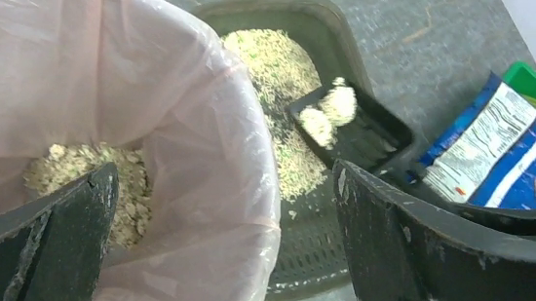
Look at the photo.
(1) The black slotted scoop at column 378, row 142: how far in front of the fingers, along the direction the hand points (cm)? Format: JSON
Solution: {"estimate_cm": 17}
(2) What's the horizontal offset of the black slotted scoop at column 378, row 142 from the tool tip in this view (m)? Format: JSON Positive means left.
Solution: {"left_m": -0.16}
